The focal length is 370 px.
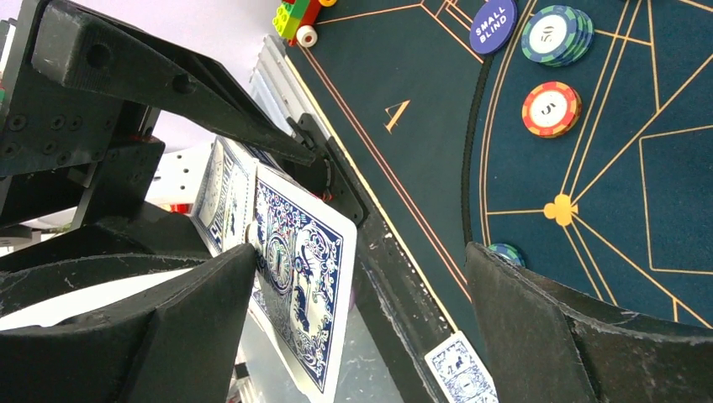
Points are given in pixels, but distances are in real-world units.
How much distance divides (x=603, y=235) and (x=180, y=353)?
27.9 centimetres

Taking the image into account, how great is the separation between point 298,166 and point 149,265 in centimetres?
28.6

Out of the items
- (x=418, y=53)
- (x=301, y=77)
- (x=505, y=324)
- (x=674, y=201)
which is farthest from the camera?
(x=301, y=77)

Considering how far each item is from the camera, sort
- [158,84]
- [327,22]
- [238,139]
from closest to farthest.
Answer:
[158,84]
[238,139]
[327,22]

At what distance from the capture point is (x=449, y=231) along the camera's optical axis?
36.5 centimetres

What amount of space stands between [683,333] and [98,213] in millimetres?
217

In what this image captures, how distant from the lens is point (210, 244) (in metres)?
0.191

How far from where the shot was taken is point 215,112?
0.517 feet

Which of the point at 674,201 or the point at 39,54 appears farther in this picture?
the point at 674,201

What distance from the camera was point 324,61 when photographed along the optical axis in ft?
1.682

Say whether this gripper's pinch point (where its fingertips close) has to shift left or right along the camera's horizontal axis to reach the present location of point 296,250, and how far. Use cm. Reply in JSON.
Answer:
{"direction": "left", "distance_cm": 1.9}

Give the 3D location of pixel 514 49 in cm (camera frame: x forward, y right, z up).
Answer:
(30.4, 12.7, 13.2)

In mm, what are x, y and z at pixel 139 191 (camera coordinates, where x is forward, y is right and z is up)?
(198, -123, 8)

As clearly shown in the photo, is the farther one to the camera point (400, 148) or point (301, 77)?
point (301, 77)

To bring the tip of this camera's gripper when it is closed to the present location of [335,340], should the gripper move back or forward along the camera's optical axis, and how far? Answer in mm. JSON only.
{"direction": "back", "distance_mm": 45}

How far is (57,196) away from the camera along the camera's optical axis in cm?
15.8

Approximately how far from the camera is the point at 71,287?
0.497 feet

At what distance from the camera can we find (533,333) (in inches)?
3.49

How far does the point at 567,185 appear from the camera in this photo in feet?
0.911

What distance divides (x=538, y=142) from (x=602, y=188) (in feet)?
0.195

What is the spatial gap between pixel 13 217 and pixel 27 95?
0.184 ft

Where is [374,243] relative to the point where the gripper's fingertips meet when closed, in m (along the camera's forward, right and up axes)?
(0.300, 0.016, -0.020)

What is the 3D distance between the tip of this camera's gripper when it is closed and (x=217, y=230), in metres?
0.082

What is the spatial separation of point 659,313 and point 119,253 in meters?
0.318

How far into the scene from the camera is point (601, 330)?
6.5 centimetres

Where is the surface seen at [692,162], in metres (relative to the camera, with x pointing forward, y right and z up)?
(0.223, 0.203, 0.027)

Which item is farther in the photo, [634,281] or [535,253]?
[535,253]
